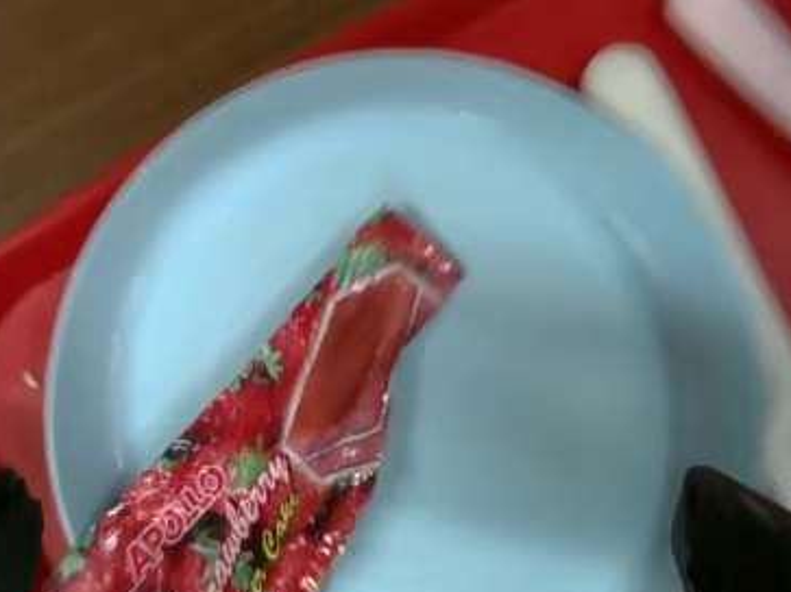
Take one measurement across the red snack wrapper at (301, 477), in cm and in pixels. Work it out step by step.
Real span ≈ 4.9 cm
Opposite edges: (214, 398), (353, 524)
Apparent span = √((353 − 214)² + (524 − 398)²) = 188 px
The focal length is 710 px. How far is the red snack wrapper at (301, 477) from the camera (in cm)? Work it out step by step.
Distance from the camera = focal length × real span / apparent span = 710 × 4.9 / 188 = 18.5 cm
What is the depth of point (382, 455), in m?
0.200
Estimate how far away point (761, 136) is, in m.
0.205
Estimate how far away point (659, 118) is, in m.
0.201
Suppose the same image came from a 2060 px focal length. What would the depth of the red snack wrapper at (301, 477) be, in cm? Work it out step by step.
Distance from the camera = focal length × real span / apparent span = 2060 × 4.9 / 188 = 53.7 cm
